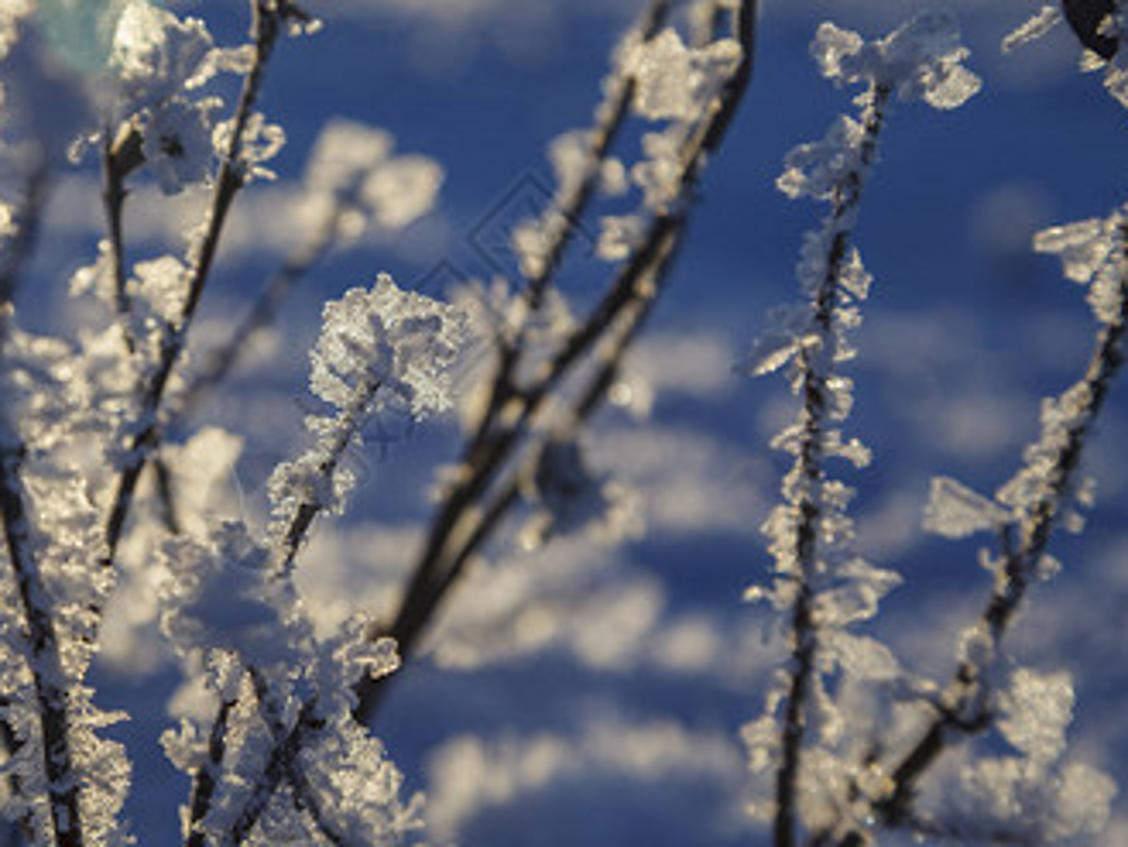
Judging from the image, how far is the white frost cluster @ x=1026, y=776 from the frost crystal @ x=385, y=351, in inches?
Around 3.1in.
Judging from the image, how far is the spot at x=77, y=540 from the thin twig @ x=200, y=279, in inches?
Around 1.2in.
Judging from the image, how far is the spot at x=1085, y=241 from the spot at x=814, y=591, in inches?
Around 1.7in.
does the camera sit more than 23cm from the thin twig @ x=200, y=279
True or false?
False
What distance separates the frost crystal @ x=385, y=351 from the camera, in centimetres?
13.8cm, roughly.
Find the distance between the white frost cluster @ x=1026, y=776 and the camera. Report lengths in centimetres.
Looks like 11.9cm.
